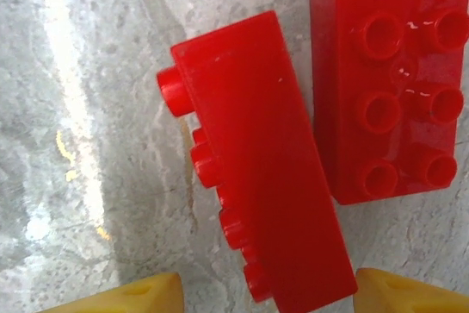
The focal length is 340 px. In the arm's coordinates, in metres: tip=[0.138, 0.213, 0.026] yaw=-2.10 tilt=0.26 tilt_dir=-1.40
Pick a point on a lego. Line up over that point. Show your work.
Lego: at (232, 75)
Going straight down, the gripper lands at: (269, 287)
Error right in the image ≈ -0.009 m
Error up in the image ≈ 0.059 m
Image right, in the arm's axes = (cos(yaw), sin(yaw)) = (cos(-2.10), sin(-2.10)) = (-0.505, -0.863)
Image up, in the arm's axes = (-sin(yaw), cos(yaw)) = (0.863, -0.505)
Move = error right × image right + error up × image up = -0.009 × (-0.505, -0.863) + 0.059 × (0.863, -0.505) = (0.055, -0.022) m
New position = tip + move = (0.138, 0.213) + (0.055, -0.022) = (0.193, 0.191) m
Length of the move = √(0.055² + (-0.022)²) = 0.059 m
Lined up before the move (within 0.02 m)? 0.059 ≥ 0.02, so no
